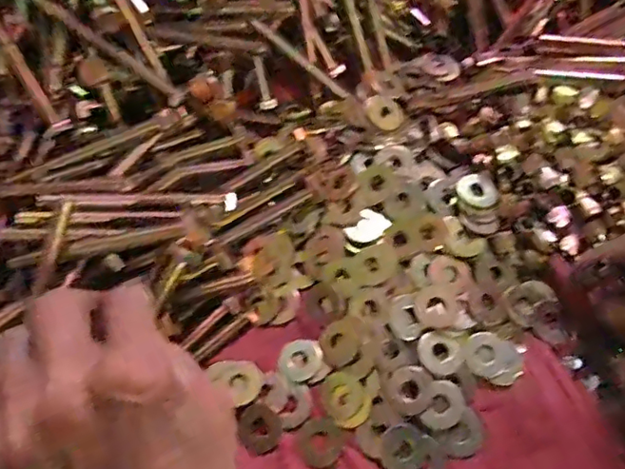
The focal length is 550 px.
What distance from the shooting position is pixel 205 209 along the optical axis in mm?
337

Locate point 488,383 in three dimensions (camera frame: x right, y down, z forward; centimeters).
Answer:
(9.7, 8.2, 29.8)

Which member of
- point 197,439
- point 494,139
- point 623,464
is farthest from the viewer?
point 494,139

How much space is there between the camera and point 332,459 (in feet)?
0.956

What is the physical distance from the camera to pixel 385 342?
0.307m

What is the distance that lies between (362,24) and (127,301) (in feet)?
0.876

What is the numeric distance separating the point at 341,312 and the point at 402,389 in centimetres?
5.5

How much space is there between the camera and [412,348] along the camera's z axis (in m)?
0.304

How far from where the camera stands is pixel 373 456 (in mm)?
290

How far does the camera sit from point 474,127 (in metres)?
0.363

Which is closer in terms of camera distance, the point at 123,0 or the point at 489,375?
the point at 489,375

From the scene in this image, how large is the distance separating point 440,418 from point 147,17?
0.979ft

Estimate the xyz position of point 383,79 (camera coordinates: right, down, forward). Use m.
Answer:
(0.051, -0.110, 0.389)

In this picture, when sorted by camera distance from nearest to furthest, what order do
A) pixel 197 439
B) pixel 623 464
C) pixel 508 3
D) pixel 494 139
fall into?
pixel 197 439, pixel 623 464, pixel 494 139, pixel 508 3

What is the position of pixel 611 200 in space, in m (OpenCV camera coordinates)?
(0.181, -0.021, 0.323)

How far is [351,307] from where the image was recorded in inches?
12.49

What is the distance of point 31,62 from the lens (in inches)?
14.26

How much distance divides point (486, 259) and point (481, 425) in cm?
9.5

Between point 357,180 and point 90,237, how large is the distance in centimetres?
15.5

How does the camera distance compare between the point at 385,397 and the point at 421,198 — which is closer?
the point at 385,397

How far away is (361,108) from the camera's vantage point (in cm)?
37.5

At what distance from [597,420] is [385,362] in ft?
0.385

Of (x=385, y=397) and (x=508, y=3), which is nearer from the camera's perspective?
(x=385, y=397)
